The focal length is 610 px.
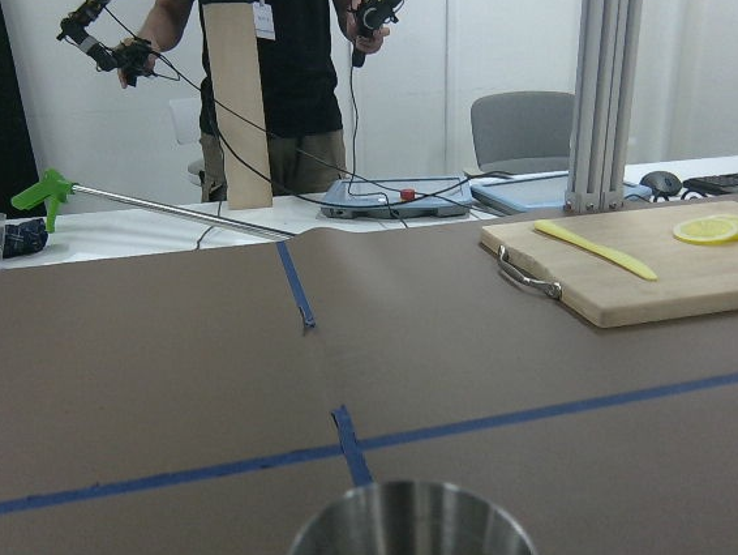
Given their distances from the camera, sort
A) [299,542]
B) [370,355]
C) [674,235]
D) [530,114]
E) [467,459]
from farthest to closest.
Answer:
[530,114], [674,235], [370,355], [467,459], [299,542]

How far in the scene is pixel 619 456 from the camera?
0.323 m

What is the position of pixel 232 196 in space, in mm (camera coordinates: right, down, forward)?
(-284, -168, 1263)

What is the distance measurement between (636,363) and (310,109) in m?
1.326

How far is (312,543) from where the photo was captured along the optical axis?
27.1 cm

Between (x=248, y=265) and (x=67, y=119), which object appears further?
(x=67, y=119)

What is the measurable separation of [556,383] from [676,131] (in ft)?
8.474

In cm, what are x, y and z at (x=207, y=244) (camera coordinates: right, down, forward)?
(-27.8, -5.6, 104.8)

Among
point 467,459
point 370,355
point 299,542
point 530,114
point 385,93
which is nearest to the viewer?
point 299,542

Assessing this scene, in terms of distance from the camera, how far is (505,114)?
228.6 centimetres

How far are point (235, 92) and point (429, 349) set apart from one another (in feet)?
3.015

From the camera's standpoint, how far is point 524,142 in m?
2.333

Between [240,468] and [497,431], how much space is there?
14.5cm

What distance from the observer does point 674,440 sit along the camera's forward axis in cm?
33.3

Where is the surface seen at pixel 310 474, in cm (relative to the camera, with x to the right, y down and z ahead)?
(-3.1, 10.4, 31.9)

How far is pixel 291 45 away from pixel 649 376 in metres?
1.369

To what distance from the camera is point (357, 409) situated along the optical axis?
1.225ft

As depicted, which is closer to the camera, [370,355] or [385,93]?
[370,355]

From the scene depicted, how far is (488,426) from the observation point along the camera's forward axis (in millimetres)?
352

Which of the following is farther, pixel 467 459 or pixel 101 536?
pixel 467 459

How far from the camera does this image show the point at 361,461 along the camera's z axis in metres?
0.328

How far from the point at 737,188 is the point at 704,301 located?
916 millimetres

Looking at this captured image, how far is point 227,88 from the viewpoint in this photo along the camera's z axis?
1.195 meters
